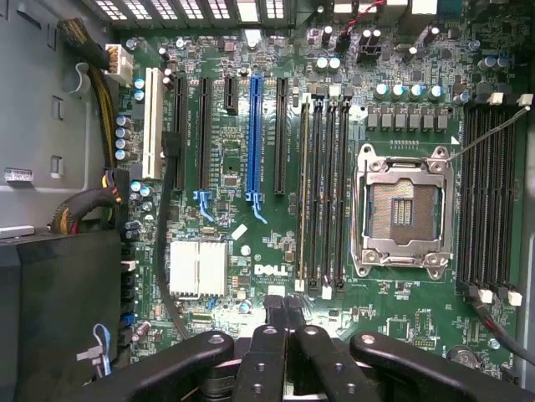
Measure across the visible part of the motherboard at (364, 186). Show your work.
Real span ≈ 30.9 cm
Opposite edges: (132, 180), (522, 191)
Span in pixels = √((522 - 132)² + (191 - 180)²) = 390 px
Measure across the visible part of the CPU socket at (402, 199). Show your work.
Real span ≈ 8.4 cm
Opposite edges: (400, 265), (404, 156)
Span in pixels = √((404 - 400)² + (265 - 156)²) = 109 px
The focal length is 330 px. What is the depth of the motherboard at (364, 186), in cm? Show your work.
Distance from the camera = focal length × real span / span in pixels = 330 × 30.9 / 390 = 26.1 cm
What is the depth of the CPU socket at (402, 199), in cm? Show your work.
Distance from the camera = focal length × real span / span in pixels = 330 × 8.4 / 109 = 25.4 cm
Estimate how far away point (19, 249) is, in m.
0.159
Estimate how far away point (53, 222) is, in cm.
20.7
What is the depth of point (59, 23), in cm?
20.7
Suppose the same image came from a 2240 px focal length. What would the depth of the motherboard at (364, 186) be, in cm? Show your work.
Distance from the camera = focal length × real span / span in pixels = 2240 × 30.9 / 390 = 177.5 cm
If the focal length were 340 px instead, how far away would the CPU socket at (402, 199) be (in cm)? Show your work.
Distance from the camera = focal length × real span / span in pixels = 340 × 8.4 / 109 = 26.2 cm
